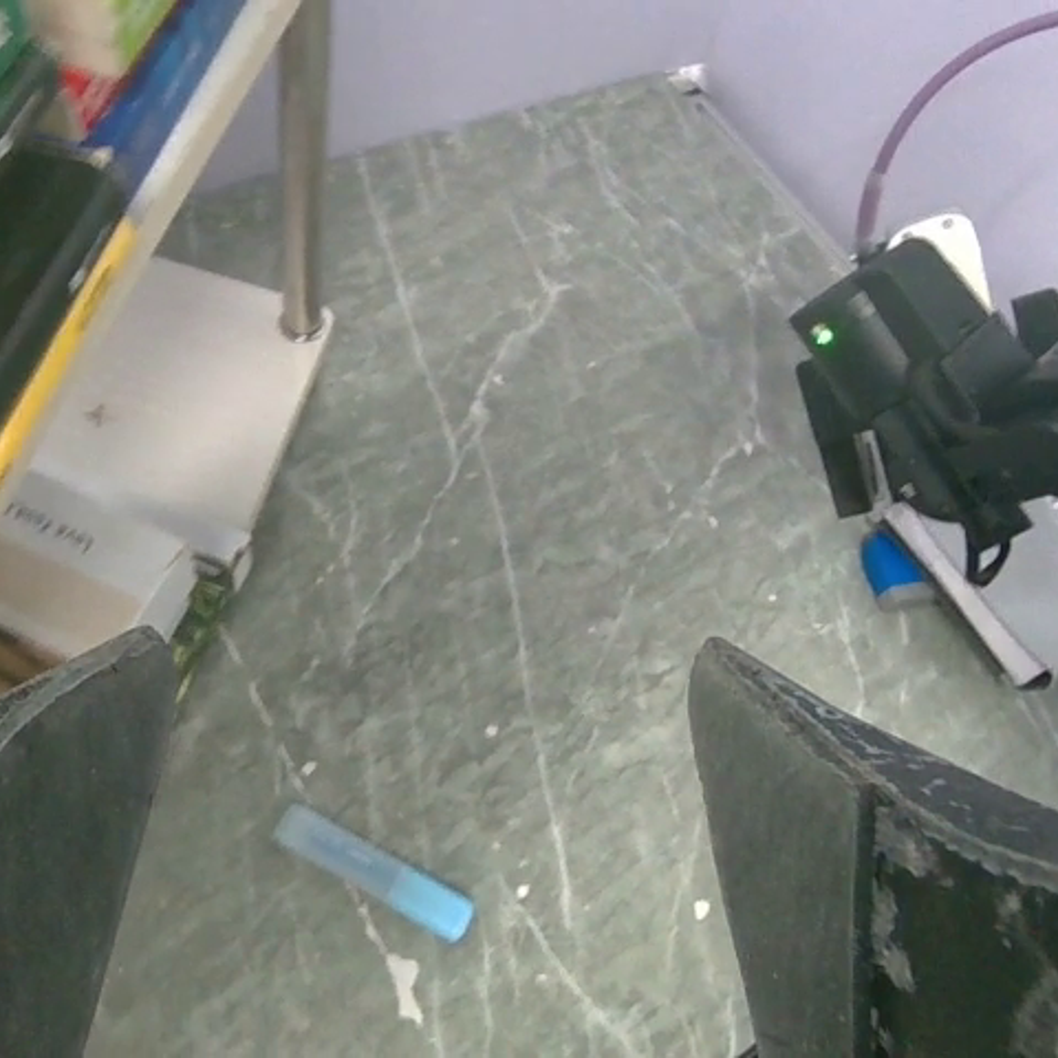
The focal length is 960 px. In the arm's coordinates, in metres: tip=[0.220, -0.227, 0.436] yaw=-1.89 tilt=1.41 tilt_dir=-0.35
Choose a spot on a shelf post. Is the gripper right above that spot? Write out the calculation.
Shelf post: at (294, 98)
Spot straight below the gripper: (327, 950)
Offset right in the picture ≈ -0.054 m
Offset up in the picture ≈ 0.359 m
Picture right, in the arm's axes = (cos(yaw), sin(yaw)) = (cos(-1.89), sin(-1.89)) = (-0.314, -0.949)
Picture up, in the arm's axes = (-sin(yaw), cos(yaw)) = (0.949, -0.314)
Move = offset right × picture right + offset up × picture up = -0.054 × (-0.314, -0.949) + 0.359 × (0.949, -0.314) = (0.358, -0.061) m
Goal = tip + move = (0.220, -0.227) + (0.358, -0.061) = (0.578, -0.288) m
Length of the move = √(0.358² + (-0.061)²) = 0.363 m
Lined up (within 0.02 m)? 0.363 ≥ 0.02, so no
